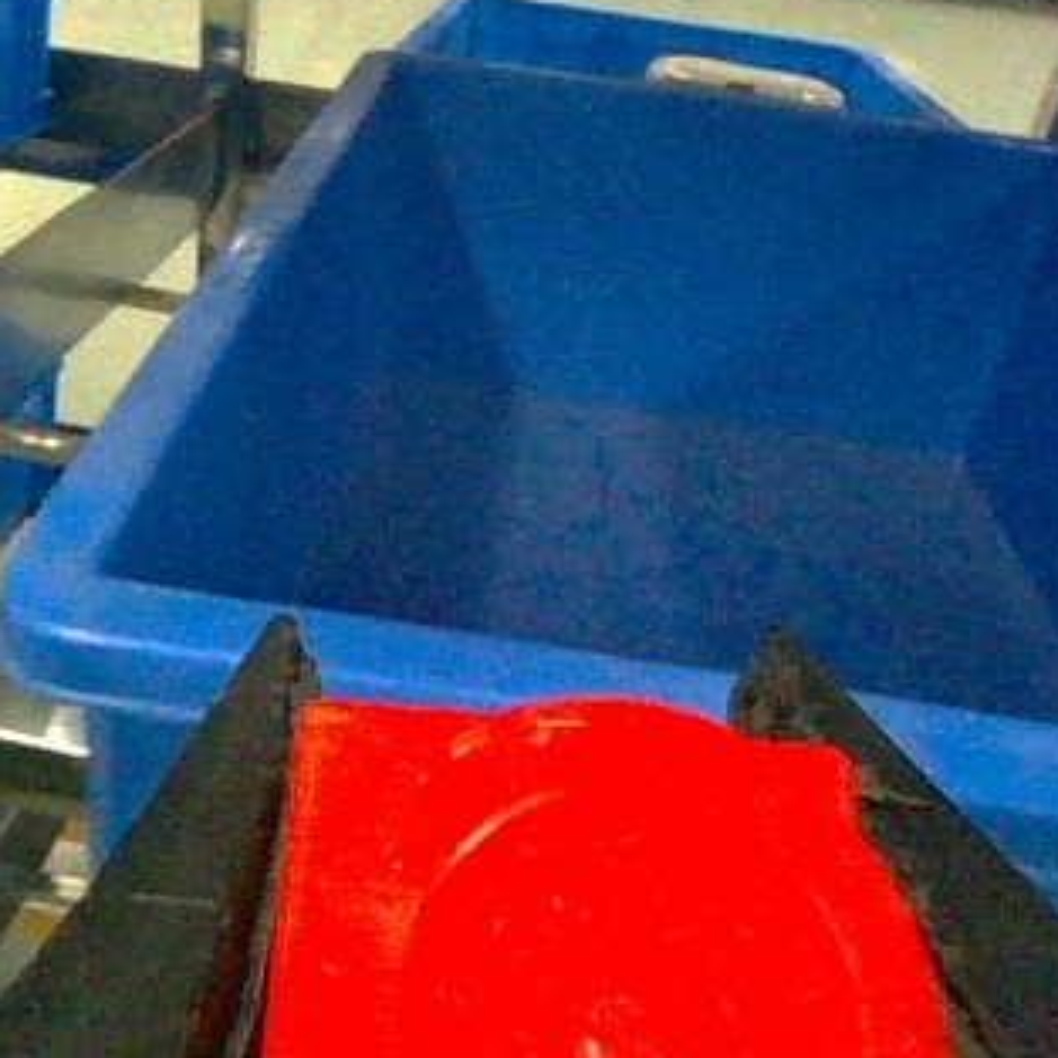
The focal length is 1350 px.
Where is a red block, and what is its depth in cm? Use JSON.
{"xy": [583, 917], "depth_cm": 6.5}
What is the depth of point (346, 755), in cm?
7.5
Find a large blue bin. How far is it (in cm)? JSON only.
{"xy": [485, 25], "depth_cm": 103.4}
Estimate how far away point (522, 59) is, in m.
1.050
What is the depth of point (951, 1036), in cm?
6.3
